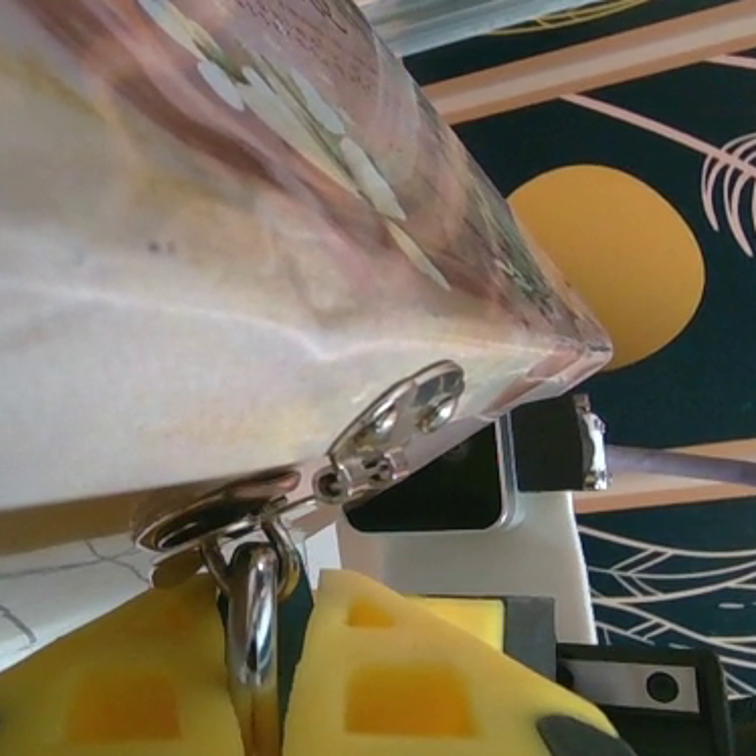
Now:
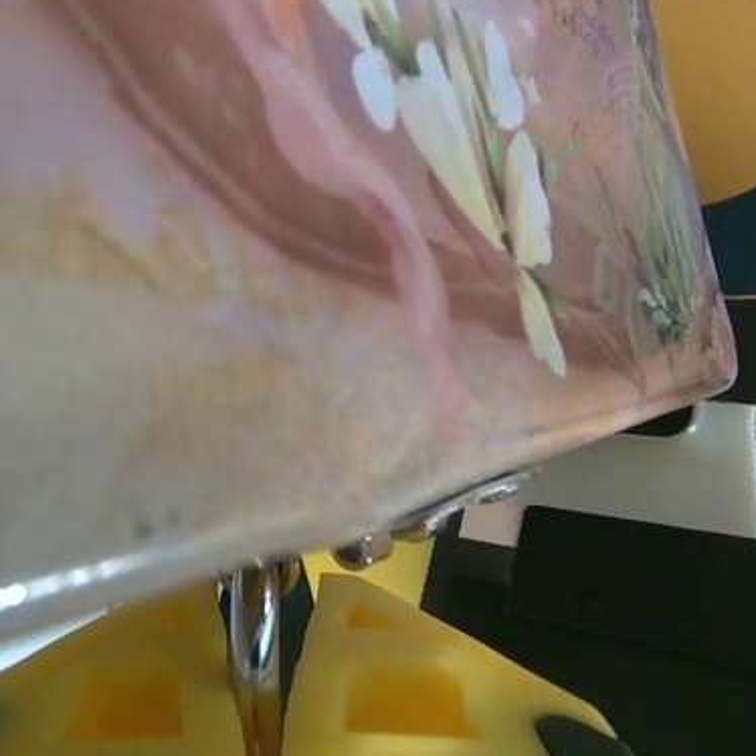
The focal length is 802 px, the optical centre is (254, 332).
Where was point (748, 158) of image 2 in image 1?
[650, 323]
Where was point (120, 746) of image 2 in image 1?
on the gripper
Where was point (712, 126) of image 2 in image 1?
[614, 296]
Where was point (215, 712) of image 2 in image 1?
on the gripper
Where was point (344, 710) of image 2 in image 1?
on the gripper
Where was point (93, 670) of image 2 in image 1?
on the gripper
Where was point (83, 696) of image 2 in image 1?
on the gripper
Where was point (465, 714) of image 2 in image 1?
on the gripper
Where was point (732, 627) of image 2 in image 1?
out of view
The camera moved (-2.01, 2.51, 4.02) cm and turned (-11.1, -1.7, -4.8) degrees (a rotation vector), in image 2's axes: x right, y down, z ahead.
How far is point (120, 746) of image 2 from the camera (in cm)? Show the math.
Match in image 1: it moves with the camera, so can't triangulate
Depth ≈ 6.0 cm
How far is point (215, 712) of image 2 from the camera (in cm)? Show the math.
Match in image 1: it moves with the camera, so can't triangulate
Depth ≈ 6.4 cm
